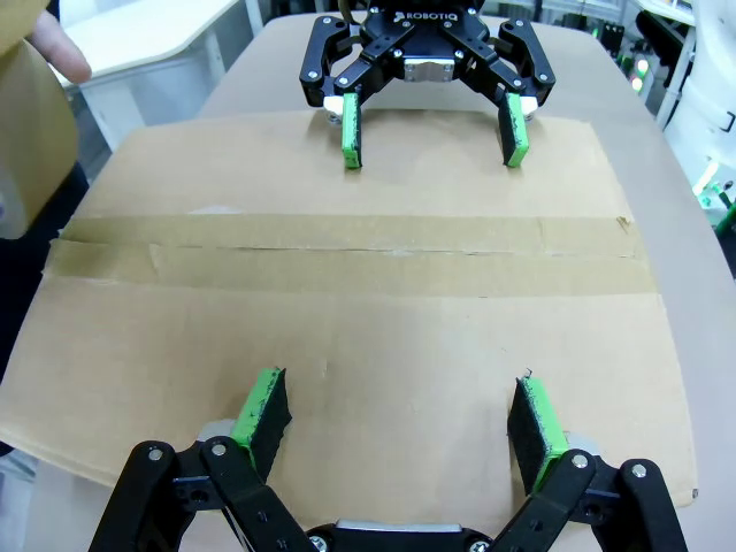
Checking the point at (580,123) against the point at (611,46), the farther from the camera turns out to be the point at (611,46).
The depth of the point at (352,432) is 15.1 centimetres.
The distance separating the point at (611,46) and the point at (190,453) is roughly 179.7 centimetres.
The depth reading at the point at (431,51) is 23.0 centimetres.
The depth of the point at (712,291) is 28.4 centimetres.
